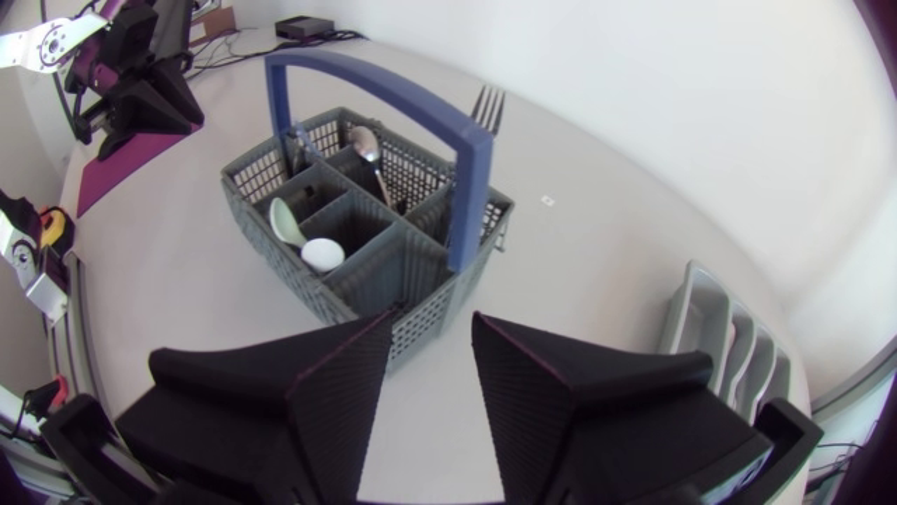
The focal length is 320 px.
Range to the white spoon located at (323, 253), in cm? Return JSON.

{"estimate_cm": 18.9}

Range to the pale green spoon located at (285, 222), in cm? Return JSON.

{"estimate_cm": 20.1}

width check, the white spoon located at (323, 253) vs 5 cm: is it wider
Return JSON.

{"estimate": false}

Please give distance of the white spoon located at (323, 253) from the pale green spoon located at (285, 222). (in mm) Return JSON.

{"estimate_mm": 40}

